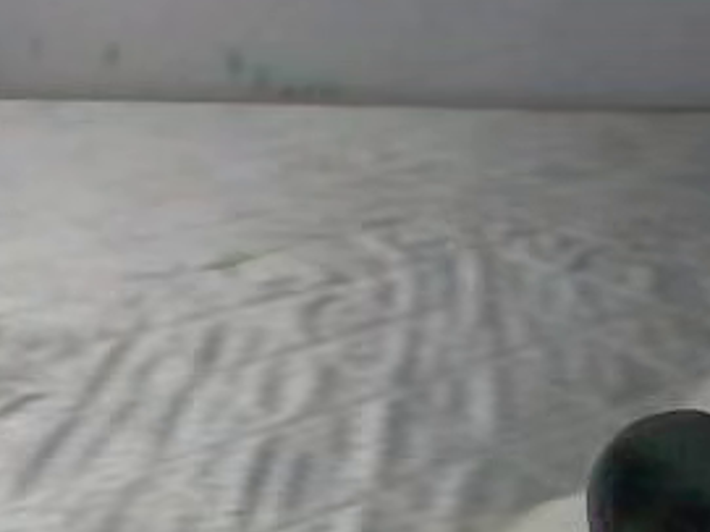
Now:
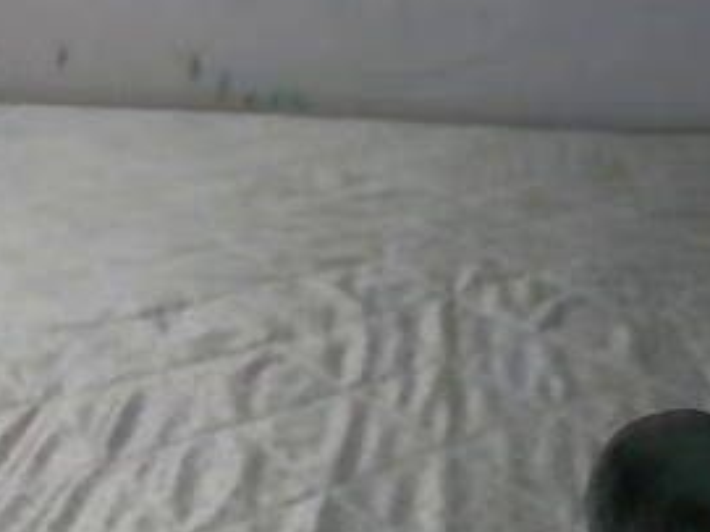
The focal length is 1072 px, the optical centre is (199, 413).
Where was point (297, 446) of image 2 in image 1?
[363, 360]
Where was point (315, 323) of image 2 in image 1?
[367, 270]
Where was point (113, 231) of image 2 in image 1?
[176, 201]
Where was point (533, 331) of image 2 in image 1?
[561, 272]
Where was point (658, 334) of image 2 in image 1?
[673, 271]
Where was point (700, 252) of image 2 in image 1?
[708, 207]
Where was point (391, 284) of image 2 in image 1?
[431, 239]
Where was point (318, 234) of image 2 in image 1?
[361, 200]
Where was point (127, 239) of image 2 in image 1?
[189, 207]
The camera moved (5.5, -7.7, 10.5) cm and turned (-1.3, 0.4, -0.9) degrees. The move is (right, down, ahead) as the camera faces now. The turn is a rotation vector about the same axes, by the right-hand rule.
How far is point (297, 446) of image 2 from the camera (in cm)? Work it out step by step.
Match in image 1: (363, 360)
Lens distortion: small
With the camera's turn undone = (363, 360) rotated by (1.3, -0.4, 0.9) degrees = (357, 338)
Shift in y = 338 - 446 = -108 px
Pixels from centre = 338 - 413 = -75 px
Depth = (focal length * move down - pixels from centre * move ahead) / shift = (1072 * (-7.7) - (-75) * 10.5) / (-108) = (-8254.4 - (-787.5)) / (-108) = -7466.9 / (-108) = 69.1 cm
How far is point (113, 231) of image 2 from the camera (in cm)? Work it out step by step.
Match in image 1: (176, 201)
Lens distortion: small
With the camera's turn undone = (176, 201) rotated by (1.3, -0.4, 0.9) degrees = (172, 175)
Shift in x = 172 - 113 = 59 px
Pixels from centre = 172 - 199 = -27 px
Depth = (focal length * move right - pixels from centre * move ahead) / shift = (1072 * 5.5 - (-27) * 10.5) / 59 = (5896 - (-283.5)) / 59 = 6179.5 / 59 = 104.7 cm
